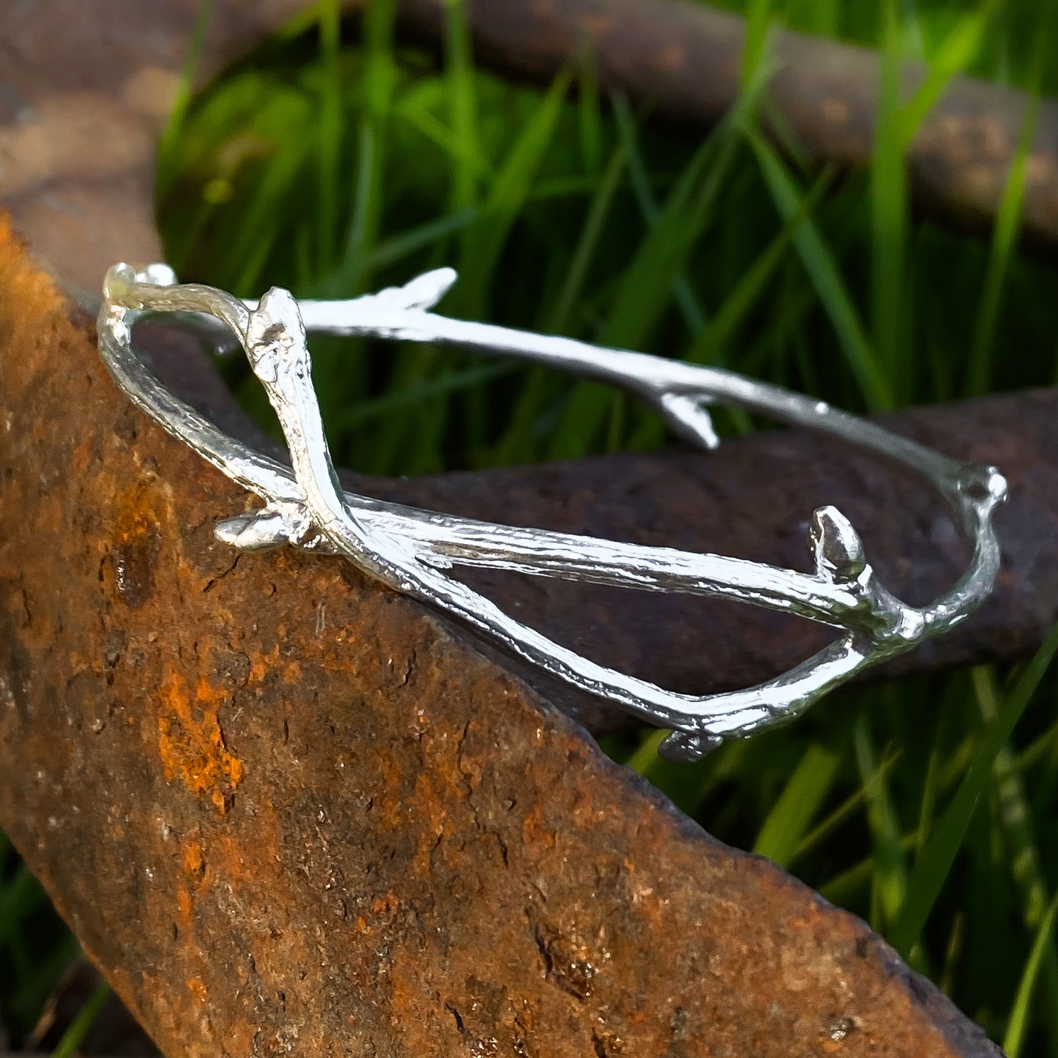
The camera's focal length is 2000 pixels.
Input: I want to know how far the silver twig bangle at (537, 550) is from the blade of grass at (1002, 255). Round it.
Output: 10 cm
Input: Which of the two, the spot at (1008, 790) or the blade of grass at (1002, 255), is further from the camera?
Output: the blade of grass at (1002, 255)
Input: If I'm looking through this camera, how far away is the silver twig bangle at (537, 550)? Round it.
Output: 14 cm
